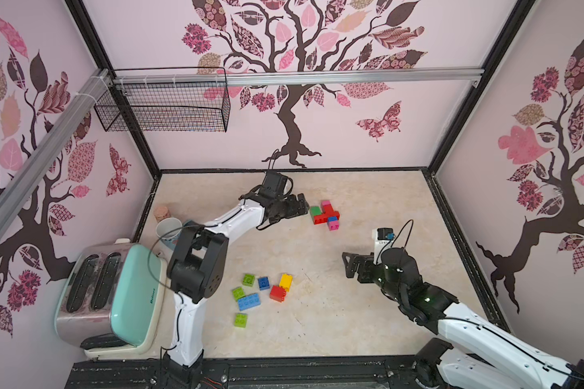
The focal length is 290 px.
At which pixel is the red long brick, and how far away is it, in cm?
(318, 219), 105.6 cm
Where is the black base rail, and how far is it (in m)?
(275, 378), 0.765 m
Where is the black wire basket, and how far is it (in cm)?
(126, 107), 100.0 cm
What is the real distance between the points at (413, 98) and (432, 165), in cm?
33.3
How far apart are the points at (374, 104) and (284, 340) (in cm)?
84.3
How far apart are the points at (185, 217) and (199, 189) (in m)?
0.139
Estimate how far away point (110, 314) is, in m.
0.682
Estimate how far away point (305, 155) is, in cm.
122.3
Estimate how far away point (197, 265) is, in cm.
55.3
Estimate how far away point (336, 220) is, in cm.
104.8
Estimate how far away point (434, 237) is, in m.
1.033
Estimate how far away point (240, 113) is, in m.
1.074
